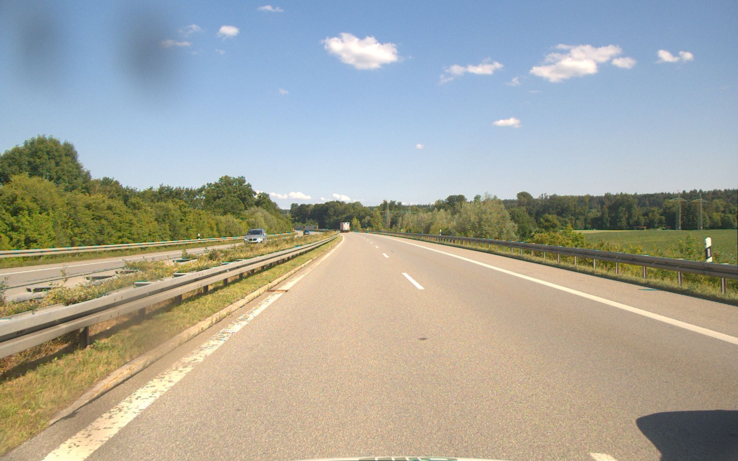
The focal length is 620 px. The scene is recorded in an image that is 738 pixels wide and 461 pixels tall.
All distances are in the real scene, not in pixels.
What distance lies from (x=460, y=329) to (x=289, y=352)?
3031mm

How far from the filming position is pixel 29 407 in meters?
5.15

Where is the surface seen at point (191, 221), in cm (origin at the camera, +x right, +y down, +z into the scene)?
(-2038, -59, 6895)

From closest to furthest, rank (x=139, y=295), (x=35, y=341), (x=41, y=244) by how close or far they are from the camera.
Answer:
(x=35, y=341) < (x=139, y=295) < (x=41, y=244)

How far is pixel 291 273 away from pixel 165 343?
13335mm

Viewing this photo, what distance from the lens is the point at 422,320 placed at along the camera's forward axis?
415 inches

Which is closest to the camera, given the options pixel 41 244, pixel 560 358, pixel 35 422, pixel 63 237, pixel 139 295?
pixel 35 422

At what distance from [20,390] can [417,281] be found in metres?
13.2

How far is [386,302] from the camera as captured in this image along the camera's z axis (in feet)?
43.6

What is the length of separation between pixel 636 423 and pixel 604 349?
328cm

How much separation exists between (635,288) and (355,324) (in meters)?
8.73

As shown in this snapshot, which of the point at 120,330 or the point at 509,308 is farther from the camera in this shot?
the point at 509,308

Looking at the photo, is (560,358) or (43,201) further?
(43,201)

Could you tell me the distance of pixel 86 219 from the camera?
42.1m

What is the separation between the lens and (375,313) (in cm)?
1146

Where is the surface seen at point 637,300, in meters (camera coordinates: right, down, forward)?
(5.52, 1.49, 13.08)

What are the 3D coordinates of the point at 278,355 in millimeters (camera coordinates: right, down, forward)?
(-1188, 1519, 7646)

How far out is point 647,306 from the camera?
12.3 m

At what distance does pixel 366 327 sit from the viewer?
9.88m

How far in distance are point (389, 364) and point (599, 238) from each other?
27536 mm

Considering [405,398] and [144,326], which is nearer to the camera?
[405,398]

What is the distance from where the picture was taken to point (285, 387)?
19.8 feet

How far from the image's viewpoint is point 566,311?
1162 centimetres
